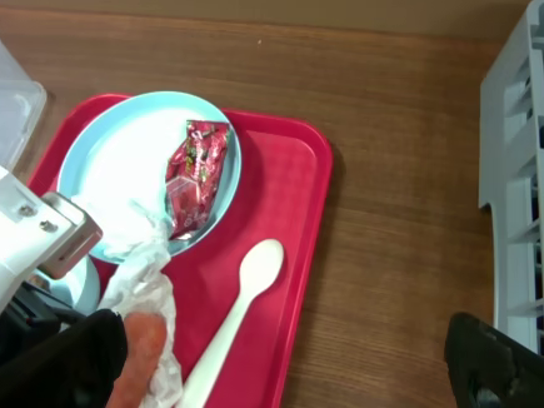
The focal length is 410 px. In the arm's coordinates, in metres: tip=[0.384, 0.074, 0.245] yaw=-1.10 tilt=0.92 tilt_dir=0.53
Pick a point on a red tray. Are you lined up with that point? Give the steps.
Red tray: pixel (279, 202)
Going straight down, the gripper lands at: (304, 377)
Offset right in the picture ≈ -0.022 m
Offset up in the picture ≈ 0.151 m
Picture right, in the arm's axes = (cos(yaw), sin(yaw)) = (cos(-1.10), sin(-1.10)) = (0.454, -0.891)
Picture up, in the arm's axes = (-sin(yaw), cos(yaw)) = (0.891, 0.454)
Move = offset right · picture right + offset up · picture up = -0.022 · (0.454, -0.891) + 0.151 · (0.891, 0.454) = (0.125, 0.088) m
Target = tip + move = (0.384, 0.074) + (0.125, 0.088) = (0.509, 0.162) m
Length of the move = √(0.125² + 0.088²) = 0.153 m
Lined up (within 0.02 m)? 0.153 ≥ 0.02, so no
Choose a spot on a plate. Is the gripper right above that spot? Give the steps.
Plate: pixel (124, 147)
Going straight down, the gripper lands at: (304, 377)
Offset right in the picture ≈ -0.188 m
Offset up in the picture ≈ 0.220 m
Picture right, in the arm's axes = (cos(yaw), sin(yaw)) = (cos(-1.10), sin(-1.10)) = (0.454, -0.891)
Picture up, in the arm's axes = (-sin(yaw), cos(yaw)) = (0.891, 0.454)
Move = offset right · picture right + offset up · picture up = -0.188 · (0.454, -0.891) + 0.220 · (0.891, 0.454) = (0.111, 0.267) m
Target = tip + move = (0.384, 0.074) + (0.111, 0.267) = (0.495, 0.341) m
Length of the move = √(0.111² + 0.267²) = 0.289 m
Lined up (within 0.02 m)? 0.289 ≥ 0.02, so no
